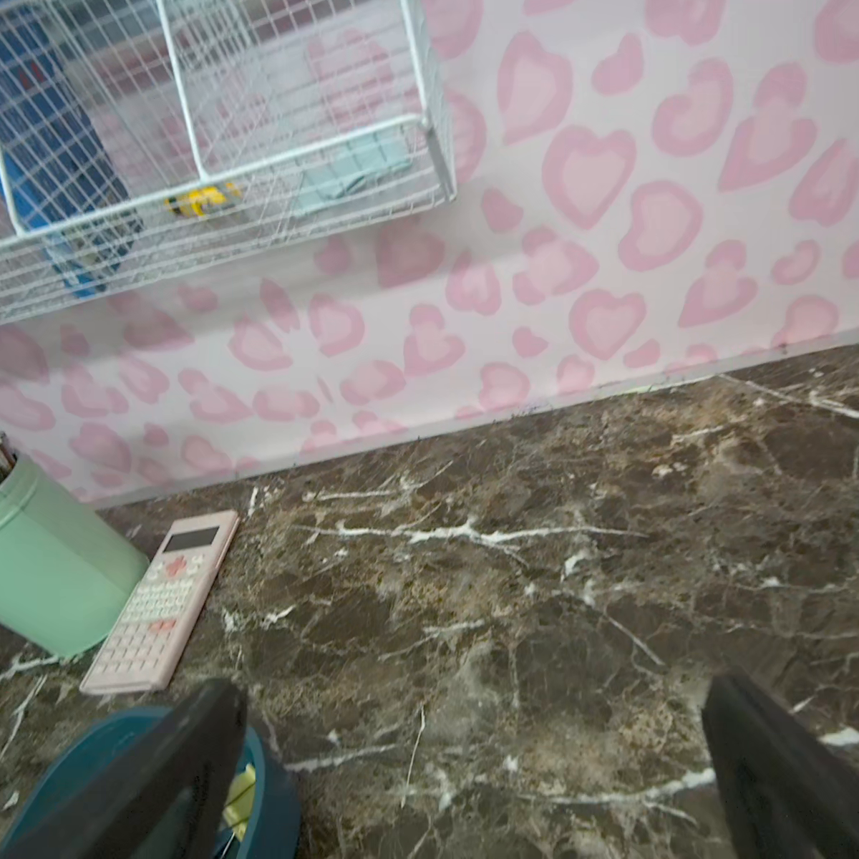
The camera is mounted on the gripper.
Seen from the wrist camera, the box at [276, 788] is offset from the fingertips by 11cm left.
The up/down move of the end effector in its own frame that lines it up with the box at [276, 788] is 21cm down.
